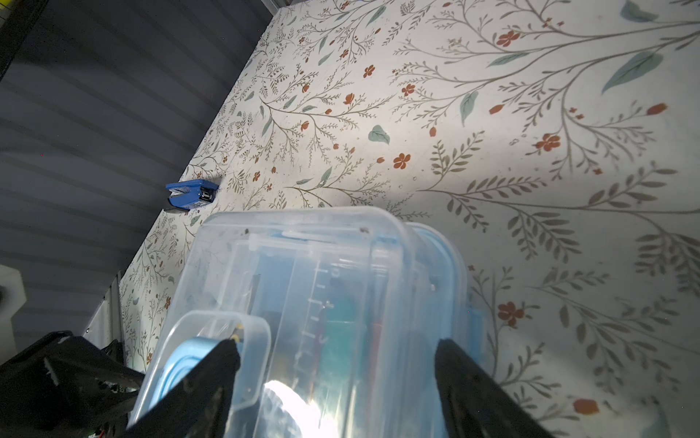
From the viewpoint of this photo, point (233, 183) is 41.6 cm away.
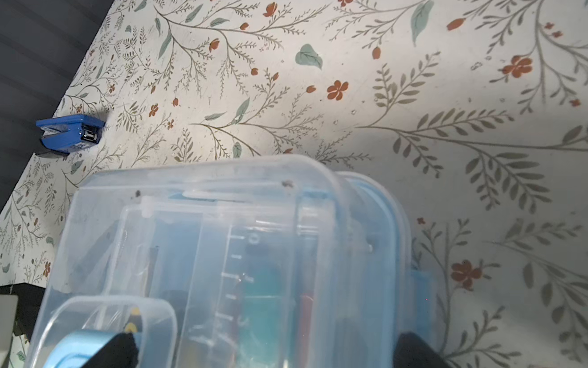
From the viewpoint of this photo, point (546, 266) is 15.5 cm away.
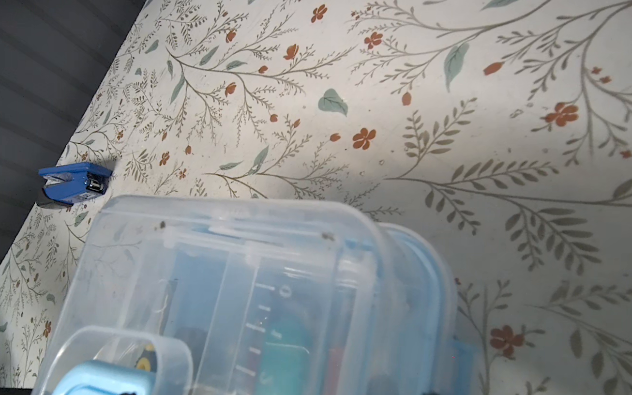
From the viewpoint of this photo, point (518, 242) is 17.6 cm away.
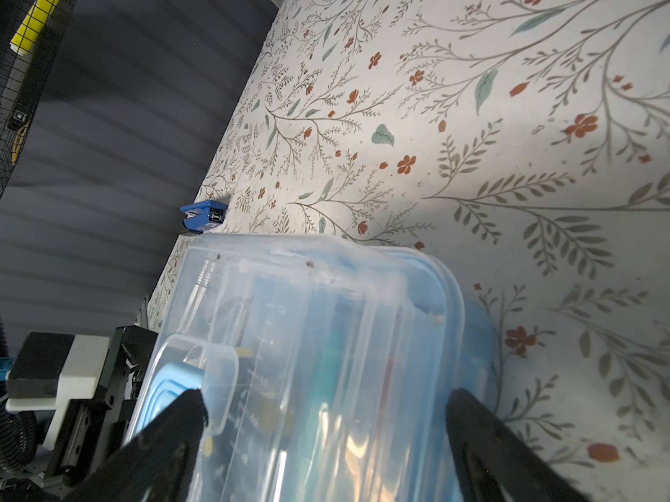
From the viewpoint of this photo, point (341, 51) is 35.4 cm away.
